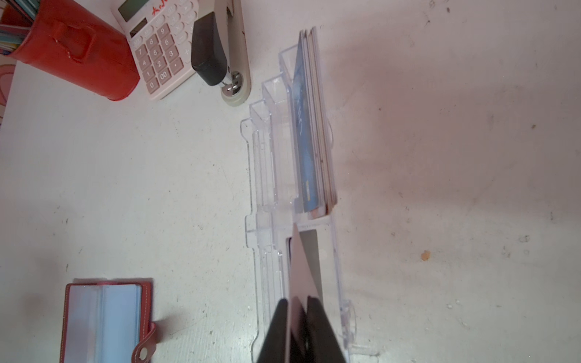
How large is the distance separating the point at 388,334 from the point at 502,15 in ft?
0.826

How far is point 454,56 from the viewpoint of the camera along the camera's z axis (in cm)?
19.8

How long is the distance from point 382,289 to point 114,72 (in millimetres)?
403

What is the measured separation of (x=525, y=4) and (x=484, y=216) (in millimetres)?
157

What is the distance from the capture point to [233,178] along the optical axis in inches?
10.67

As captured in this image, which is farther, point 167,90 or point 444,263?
point 167,90

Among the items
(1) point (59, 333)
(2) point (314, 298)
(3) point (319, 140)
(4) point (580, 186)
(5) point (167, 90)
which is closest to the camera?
(2) point (314, 298)

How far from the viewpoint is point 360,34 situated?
23.3 centimetres

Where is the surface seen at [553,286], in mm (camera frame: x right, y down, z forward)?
(171, 64, 159)

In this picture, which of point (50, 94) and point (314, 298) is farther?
point (50, 94)

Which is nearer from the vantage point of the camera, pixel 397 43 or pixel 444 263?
pixel 444 263

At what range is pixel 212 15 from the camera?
0.242 meters

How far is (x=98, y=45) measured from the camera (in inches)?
12.11

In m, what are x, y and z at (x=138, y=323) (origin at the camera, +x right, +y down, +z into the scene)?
(-0.171, 0.150, 0.287)

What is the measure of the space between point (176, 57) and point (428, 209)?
324 millimetres

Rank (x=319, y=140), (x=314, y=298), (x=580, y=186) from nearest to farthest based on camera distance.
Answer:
(x=314, y=298) < (x=319, y=140) < (x=580, y=186)

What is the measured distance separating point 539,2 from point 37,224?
677mm

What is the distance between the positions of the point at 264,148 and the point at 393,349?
19.9cm

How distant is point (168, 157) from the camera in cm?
31.4

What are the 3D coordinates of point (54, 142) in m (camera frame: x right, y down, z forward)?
(-0.406, -0.064, 0.430)

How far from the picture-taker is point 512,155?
0.175m

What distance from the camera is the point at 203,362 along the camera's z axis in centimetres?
25.6

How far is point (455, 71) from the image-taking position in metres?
0.196
